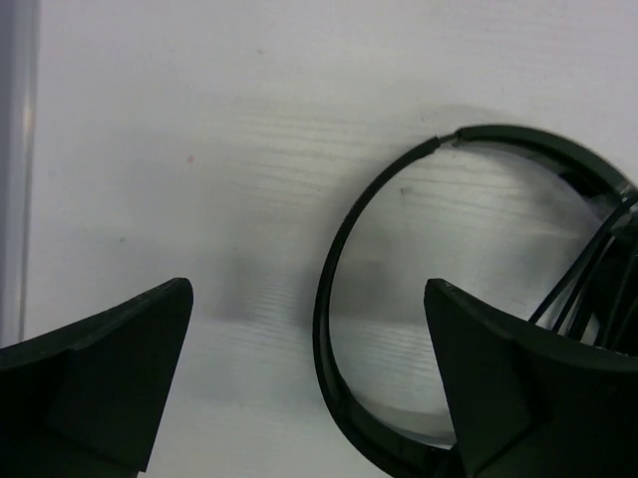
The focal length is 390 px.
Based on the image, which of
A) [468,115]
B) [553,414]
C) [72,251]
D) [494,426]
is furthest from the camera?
[72,251]

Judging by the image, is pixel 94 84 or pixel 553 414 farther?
pixel 94 84

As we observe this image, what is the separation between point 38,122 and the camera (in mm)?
181

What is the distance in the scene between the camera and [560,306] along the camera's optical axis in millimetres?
170

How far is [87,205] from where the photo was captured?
184 mm

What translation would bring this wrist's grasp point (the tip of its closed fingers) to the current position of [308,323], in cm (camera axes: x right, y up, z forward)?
(0.0, -2.1, 3.3)

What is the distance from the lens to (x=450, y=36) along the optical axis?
160 mm

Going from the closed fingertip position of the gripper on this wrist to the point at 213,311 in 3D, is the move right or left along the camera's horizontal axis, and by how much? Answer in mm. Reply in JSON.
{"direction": "left", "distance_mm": 46}

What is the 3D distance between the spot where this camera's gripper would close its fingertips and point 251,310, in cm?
4.6

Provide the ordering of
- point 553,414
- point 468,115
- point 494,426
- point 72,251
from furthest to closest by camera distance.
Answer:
point 72,251
point 468,115
point 494,426
point 553,414

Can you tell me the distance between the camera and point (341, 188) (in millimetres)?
173

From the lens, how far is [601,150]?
161 millimetres

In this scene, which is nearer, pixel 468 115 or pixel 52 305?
pixel 468 115

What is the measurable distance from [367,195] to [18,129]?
17.4 cm

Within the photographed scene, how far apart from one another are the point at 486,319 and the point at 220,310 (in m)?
0.125

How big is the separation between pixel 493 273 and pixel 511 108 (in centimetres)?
7.1

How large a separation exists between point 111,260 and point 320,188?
0.107m

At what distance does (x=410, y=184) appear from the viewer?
170 millimetres

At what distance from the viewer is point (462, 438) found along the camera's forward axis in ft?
0.374

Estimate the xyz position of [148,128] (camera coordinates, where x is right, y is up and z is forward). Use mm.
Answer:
(-79, 53, 177)

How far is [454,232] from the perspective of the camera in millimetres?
171

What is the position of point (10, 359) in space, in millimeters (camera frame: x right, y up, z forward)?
(-61, -23, 75)

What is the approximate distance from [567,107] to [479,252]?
0.070 meters

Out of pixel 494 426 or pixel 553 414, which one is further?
pixel 494 426

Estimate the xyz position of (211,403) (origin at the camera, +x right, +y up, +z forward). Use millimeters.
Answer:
(-55, -79, 192)

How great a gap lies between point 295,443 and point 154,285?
104mm

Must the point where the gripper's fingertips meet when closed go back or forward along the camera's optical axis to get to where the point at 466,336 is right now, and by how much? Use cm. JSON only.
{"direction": "back", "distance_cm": 4.0}
